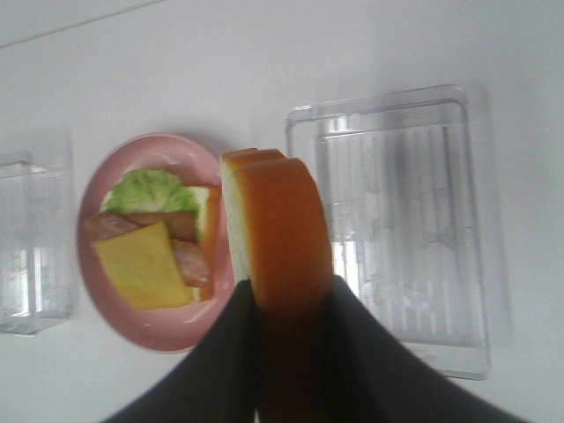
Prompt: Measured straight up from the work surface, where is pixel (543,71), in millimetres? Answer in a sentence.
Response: Measured up from the work surface, pixel (543,71) is at 0 mm.

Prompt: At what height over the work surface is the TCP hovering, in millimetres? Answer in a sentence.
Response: The tool tip's height over the work surface is 255 mm.

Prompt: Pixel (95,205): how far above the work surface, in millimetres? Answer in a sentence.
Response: Relative to the work surface, the height of pixel (95,205) is 21 mm.

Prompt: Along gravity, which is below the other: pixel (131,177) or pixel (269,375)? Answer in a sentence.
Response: The one that's lower is pixel (131,177).

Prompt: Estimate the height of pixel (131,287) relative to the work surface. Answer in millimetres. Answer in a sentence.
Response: Measured up from the work surface, pixel (131,287) is at 29 mm.

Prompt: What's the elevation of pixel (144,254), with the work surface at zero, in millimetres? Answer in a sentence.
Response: Measured up from the work surface, pixel (144,254) is at 36 mm.

